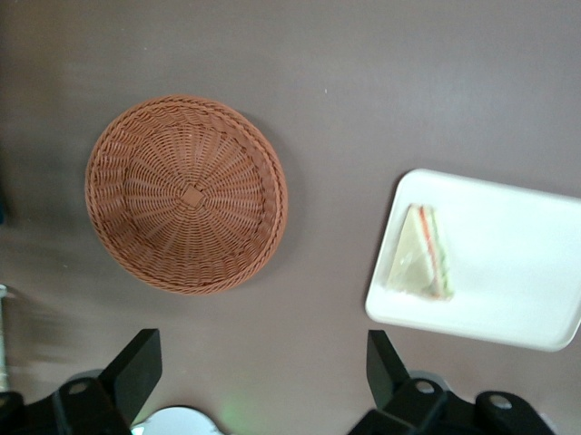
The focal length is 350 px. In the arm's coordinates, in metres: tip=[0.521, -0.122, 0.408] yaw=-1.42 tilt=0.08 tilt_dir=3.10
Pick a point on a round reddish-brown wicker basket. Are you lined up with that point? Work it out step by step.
Round reddish-brown wicker basket: pixel (186, 186)
Going straight down, the gripper lands at: (286, 200)
Gap right in the image ~ -0.154 m
Gap up in the image ~ 0.016 m
Image right, in the arm's axes = (cos(yaw), sin(yaw)) = (cos(-1.42), sin(-1.42)) = (0.150, -0.989)
Image up, in the arm's axes = (-sin(yaw), cos(yaw)) = (0.989, 0.150)
Move = gap right * image right + gap up * image up = -0.154 * (0.150, -0.989) + 0.016 * (0.989, 0.150) = (-0.007, 0.155) m
Goal = tip + move = (0.521, -0.122) + (-0.007, 0.155) = (0.514, 0.033) m
Distance to move = sqrt((-0.007)**2 + 0.155**2) = 0.155 m
Lined up (within 0.02 m)? 0.155 >= 0.02, so no
